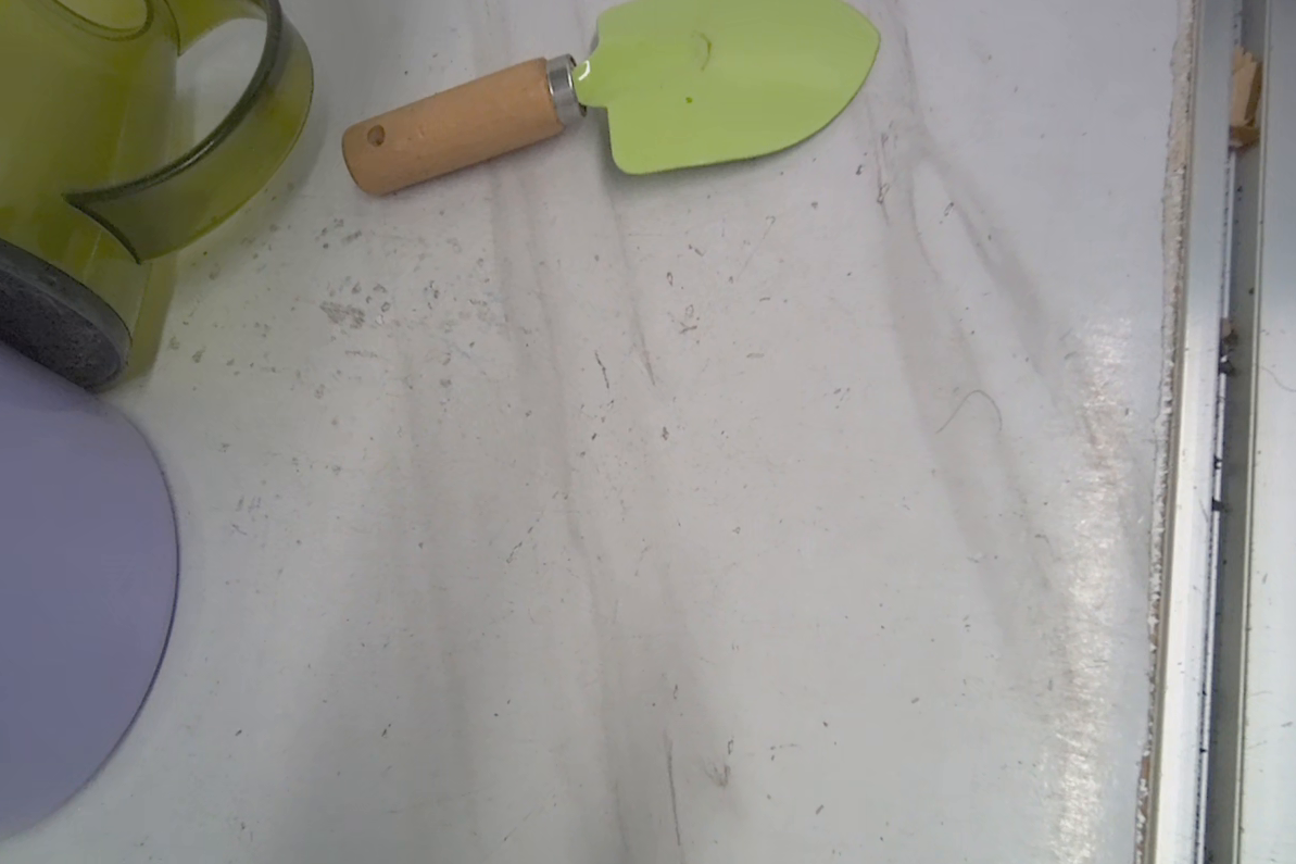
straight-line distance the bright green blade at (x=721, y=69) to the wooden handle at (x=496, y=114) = 7.6cm
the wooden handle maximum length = 7.4cm
